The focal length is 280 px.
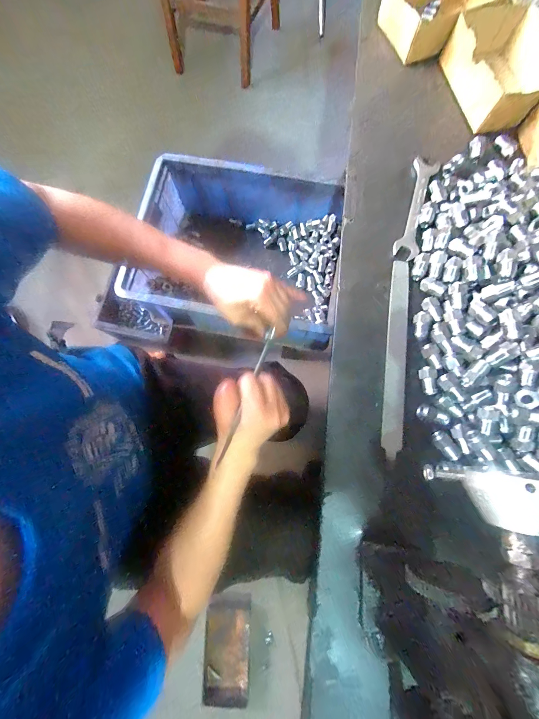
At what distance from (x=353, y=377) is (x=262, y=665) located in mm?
942

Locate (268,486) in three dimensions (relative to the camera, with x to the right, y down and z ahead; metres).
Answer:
(-0.001, 0.196, 0.426)

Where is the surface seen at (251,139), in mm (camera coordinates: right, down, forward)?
(-98, -1222, 1533)

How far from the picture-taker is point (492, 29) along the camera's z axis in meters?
0.443

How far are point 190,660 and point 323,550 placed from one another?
87.4 cm

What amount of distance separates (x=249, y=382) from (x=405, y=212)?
34.2 centimetres

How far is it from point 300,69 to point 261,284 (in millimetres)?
1638

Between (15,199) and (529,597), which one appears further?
(15,199)

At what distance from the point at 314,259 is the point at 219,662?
1119 millimetres

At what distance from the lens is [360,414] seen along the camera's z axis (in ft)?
1.128

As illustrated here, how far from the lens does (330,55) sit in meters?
1.270

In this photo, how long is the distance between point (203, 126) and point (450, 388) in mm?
1899

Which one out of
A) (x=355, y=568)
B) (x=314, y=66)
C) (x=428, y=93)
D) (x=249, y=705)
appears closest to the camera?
(x=355, y=568)

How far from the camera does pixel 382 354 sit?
14.01 inches

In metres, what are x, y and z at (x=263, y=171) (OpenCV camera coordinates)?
(-0.012, -0.357, 0.526)

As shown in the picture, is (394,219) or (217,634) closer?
(394,219)

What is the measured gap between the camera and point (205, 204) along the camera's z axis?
0.627m

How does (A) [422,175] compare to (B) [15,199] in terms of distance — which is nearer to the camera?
(B) [15,199]

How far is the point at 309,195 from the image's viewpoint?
1.816ft

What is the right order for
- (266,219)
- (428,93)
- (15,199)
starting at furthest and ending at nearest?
(266,219) > (428,93) > (15,199)

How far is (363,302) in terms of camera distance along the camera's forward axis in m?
0.377

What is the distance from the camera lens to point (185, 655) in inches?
32.02

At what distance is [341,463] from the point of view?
32.9cm
